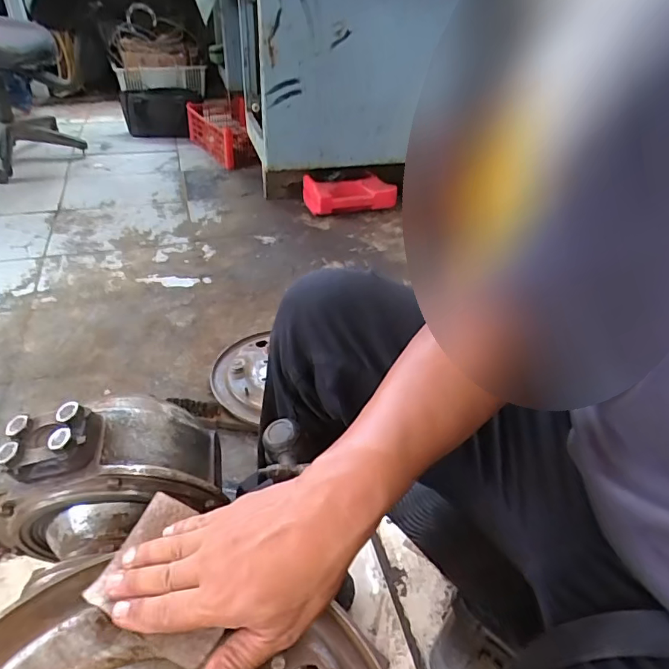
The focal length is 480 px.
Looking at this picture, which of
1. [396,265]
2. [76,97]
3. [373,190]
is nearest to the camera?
[396,265]

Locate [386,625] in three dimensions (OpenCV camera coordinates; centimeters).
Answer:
(7.1, 39.8, 65.7)

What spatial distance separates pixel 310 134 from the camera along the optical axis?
4.412 feet

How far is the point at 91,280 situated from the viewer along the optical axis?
1.214 m

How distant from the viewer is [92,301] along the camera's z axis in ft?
3.803

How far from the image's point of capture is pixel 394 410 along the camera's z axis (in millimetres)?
312

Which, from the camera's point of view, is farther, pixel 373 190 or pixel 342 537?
pixel 373 190

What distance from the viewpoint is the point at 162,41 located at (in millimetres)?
2384

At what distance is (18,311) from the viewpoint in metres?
1.108

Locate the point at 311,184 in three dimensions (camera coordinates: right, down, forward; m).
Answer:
(-0.072, -0.468, 1.498)

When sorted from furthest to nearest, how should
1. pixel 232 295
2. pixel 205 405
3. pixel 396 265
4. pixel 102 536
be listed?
pixel 396 265 > pixel 232 295 > pixel 205 405 > pixel 102 536

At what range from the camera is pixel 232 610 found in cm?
26.9

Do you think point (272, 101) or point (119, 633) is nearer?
point (119, 633)

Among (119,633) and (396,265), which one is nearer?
(119,633)

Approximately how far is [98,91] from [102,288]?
163.9cm

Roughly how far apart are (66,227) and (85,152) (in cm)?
57.7

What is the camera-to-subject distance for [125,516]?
0.403 m

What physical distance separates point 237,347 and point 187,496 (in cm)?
63.2

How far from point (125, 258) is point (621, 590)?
1.307 metres

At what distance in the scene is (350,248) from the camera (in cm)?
140.5

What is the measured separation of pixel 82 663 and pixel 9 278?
1.194m

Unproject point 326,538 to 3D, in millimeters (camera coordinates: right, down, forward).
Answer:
(-5, 116, 274)

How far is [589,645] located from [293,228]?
4.375 ft
